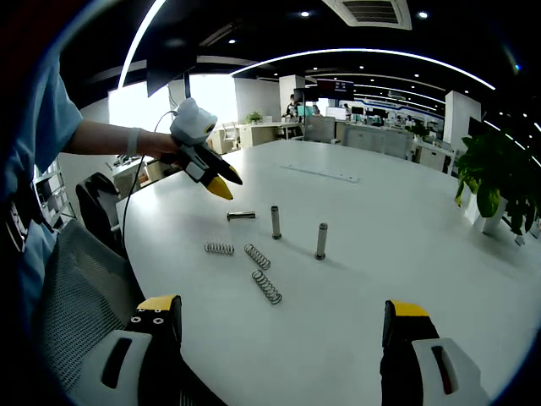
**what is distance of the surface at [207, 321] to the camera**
It's about 177 mm away.

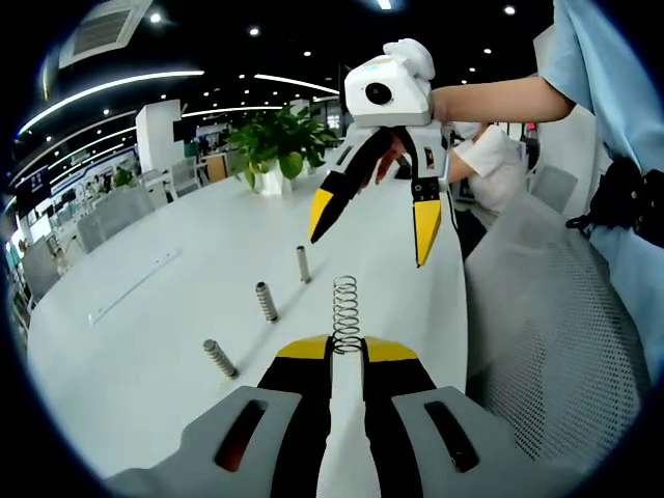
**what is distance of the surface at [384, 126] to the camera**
It's about 188 mm away.

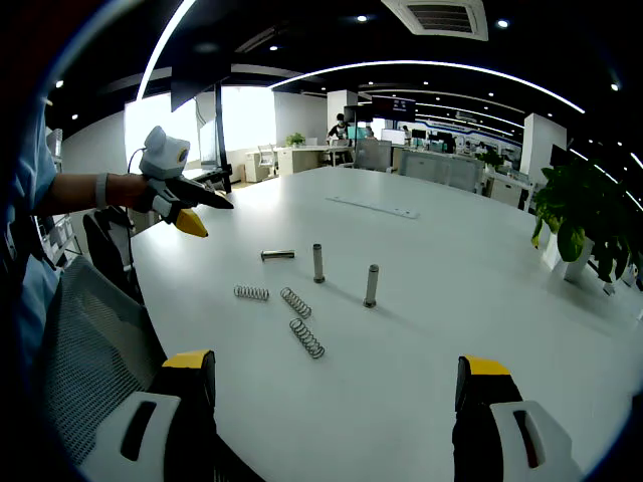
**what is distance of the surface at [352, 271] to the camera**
It's about 334 mm away.

